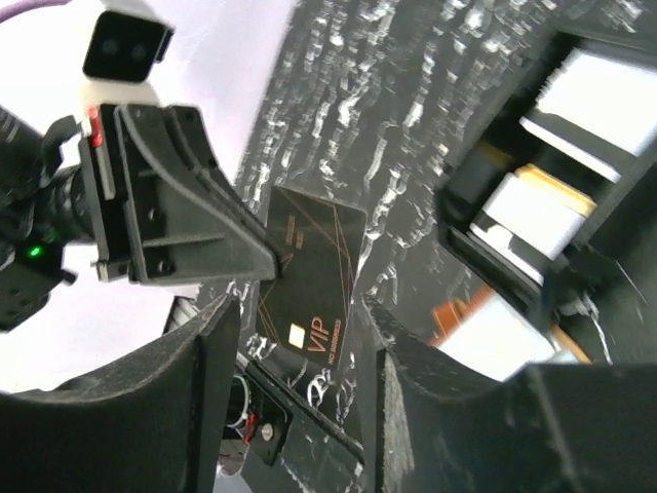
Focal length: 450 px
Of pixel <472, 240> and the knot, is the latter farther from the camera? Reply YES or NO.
I'd need a view that shows the knot, and this one doesn't.

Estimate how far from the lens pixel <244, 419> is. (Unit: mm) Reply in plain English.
557 mm from the camera.

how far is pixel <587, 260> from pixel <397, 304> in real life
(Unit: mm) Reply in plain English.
Just about 200 mm.

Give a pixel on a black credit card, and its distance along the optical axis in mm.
<313, 276>, 217 mm

